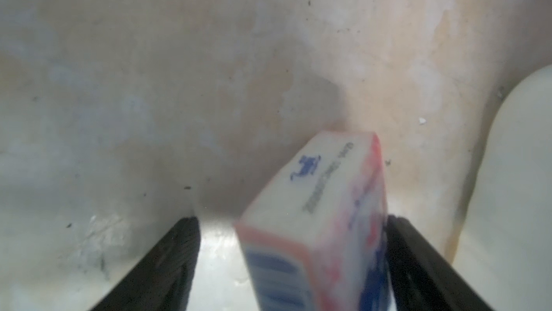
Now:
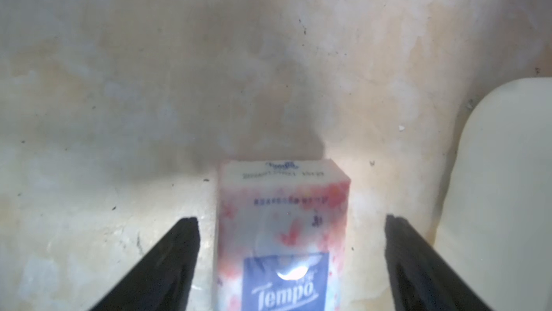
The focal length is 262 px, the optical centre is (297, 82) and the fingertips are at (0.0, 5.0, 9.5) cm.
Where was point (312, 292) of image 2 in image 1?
out of view
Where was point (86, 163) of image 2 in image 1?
[28, 170]
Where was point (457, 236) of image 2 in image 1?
[487, 248]
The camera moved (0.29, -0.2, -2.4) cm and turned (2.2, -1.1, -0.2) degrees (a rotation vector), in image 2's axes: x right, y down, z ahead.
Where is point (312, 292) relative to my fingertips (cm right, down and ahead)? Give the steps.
Match in image 1: out of view, so can't triangulate
Estimated depth ≈ 9.7 cm
Right of the camera ≈ 0.5 cm
Down from the camera ≈ 7.3 cm
From the fingertips = (right, down, depth) − fingertips = (0.5, 7.3, 9.7) − (0.0, 5.0, 9.5) = (0.5, 2.3, 0.2) cm
Between the fingers? no
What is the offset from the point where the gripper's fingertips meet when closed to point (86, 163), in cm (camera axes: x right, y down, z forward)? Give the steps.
Match in image 1: (28, 170)
Lens distortion: small
Without the rotation = (28, 170) rotated by (-2.2, 1.1, 0.2) degrees = (34, 179)
Shift in x = 34 − 86 = -52 px
Pixels from centre = 34 − 297 = -263 px
Depth = (focal length × move right − pixels from centre × move ahead) / shift = (262 × 0.29 − (-263) × (-2.4)) / (-52) = (75.98 − 631.2) / (-52) = -555.22 / (-52) = 10.7 cm
Right of the camera ≈ -8.7 cm
Down from the camera ≈ 3.1 cm
From the fingertips = (right, down, depth) − fingertips = (-8.7, 3.1, 10.7) − (0.0, 5.0, 9.5) = (-8.7, -1.9, 1.2) cm
Between the fingers? no
